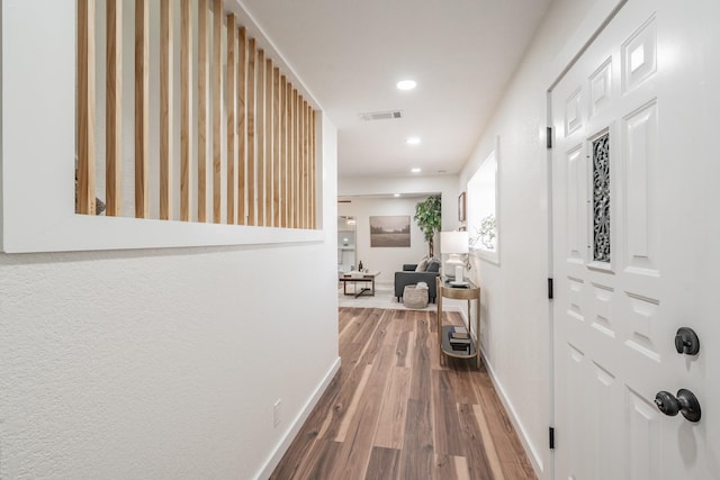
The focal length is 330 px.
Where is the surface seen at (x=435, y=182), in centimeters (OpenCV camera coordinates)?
(140, -106, 619)

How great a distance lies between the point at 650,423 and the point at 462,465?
1.19 m

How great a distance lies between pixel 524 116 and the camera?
2.04 meters

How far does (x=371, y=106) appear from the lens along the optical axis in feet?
9.35

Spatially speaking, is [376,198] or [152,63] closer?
[152,63]

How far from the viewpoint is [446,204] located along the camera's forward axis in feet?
20.2

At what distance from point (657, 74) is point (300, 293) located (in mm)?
2010

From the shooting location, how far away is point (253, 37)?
1.84m

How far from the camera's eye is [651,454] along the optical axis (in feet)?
3.09

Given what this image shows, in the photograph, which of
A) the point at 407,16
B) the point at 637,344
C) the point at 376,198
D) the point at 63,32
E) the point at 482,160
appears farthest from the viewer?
the point at 376,198

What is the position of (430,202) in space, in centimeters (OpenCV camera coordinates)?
(162, -85, 770)

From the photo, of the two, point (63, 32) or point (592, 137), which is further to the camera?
point (592, 137)

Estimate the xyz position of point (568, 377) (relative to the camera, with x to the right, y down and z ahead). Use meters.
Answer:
(0.92, 0.61, 1.48)

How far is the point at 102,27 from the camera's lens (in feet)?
3.74

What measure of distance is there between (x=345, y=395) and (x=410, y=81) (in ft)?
8.01

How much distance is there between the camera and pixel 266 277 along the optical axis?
1.78 metres

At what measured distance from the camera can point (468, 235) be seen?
4.60 meters

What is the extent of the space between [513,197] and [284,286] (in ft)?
5.46

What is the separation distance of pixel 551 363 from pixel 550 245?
58cm

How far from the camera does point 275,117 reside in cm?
209

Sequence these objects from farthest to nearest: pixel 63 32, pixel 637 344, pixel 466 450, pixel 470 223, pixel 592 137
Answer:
pixel 470 223 → pixel 466 450 → pixel 592 137 → pixel 637 344 → pixel 63 32

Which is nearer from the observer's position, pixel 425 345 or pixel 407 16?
pixel 407 16

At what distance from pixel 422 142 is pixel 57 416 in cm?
384
